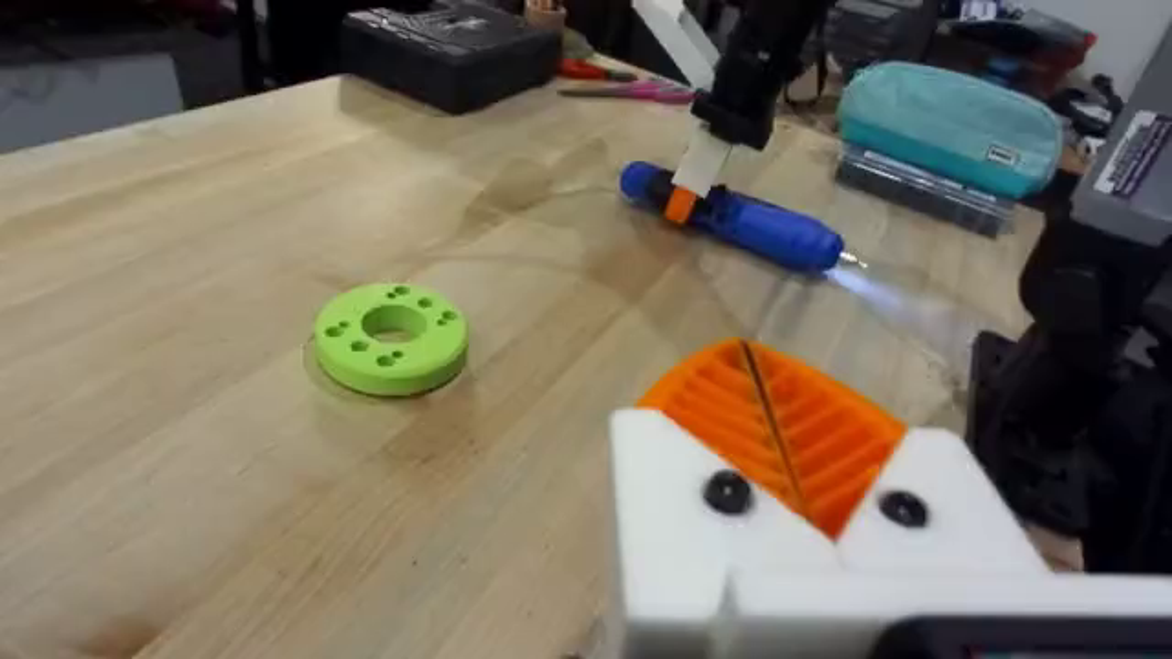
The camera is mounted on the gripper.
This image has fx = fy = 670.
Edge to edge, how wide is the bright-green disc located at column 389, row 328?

About 8.5 cm.

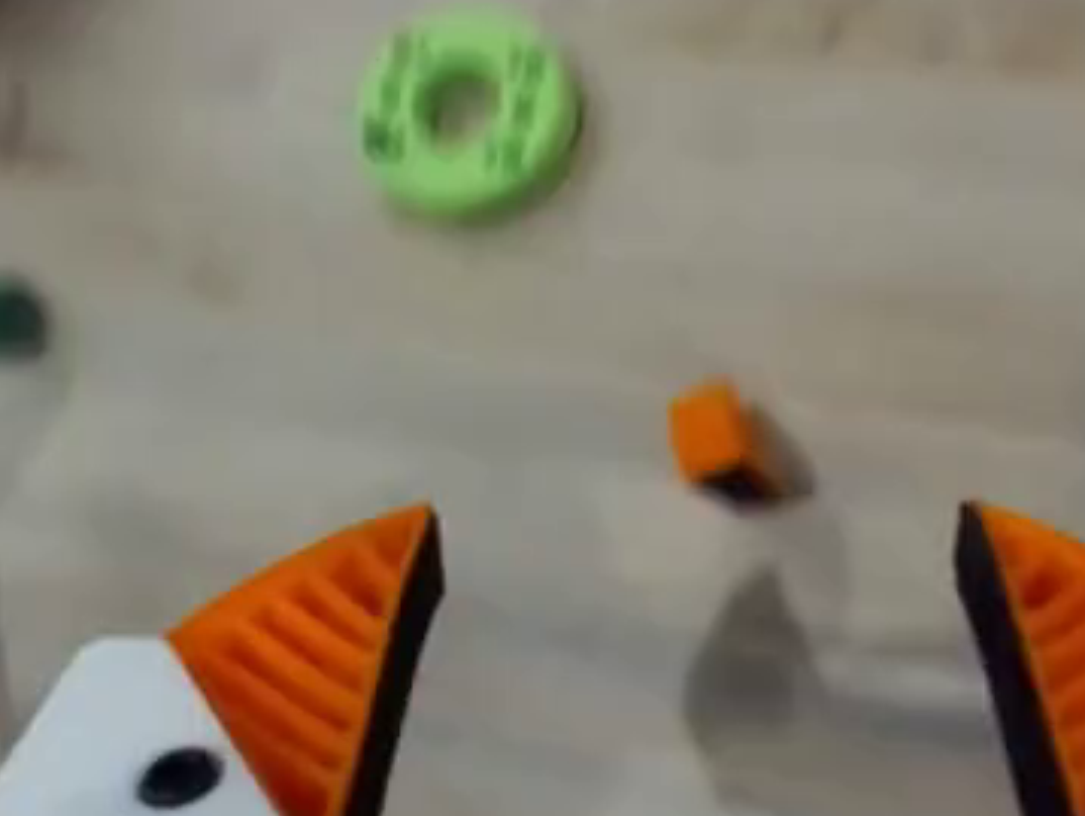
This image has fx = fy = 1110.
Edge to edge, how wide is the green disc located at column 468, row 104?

About 8.9 cm.

